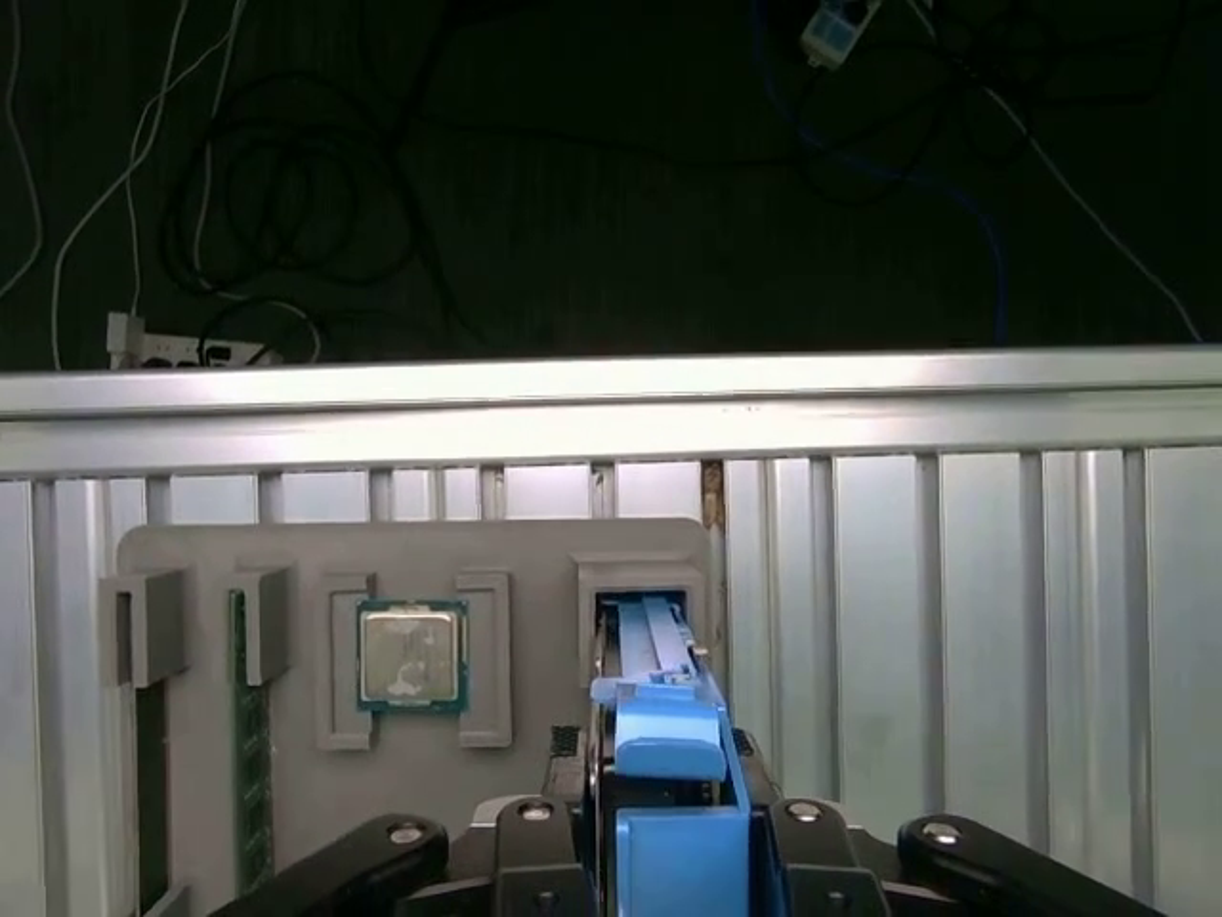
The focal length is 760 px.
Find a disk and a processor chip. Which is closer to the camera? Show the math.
Disk: pixel (663, 734), depth ≈ 12.5 cm
Processor chip: pixel (411, 656), depth ≈ 25.4 cm
Comparison: 12.5 < 25.4
Answer: disk
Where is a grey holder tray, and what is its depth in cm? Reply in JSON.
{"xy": [289, 554], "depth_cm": 26.2}
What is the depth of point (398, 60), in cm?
109.4
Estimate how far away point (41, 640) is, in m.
0.266
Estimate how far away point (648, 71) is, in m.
1.102
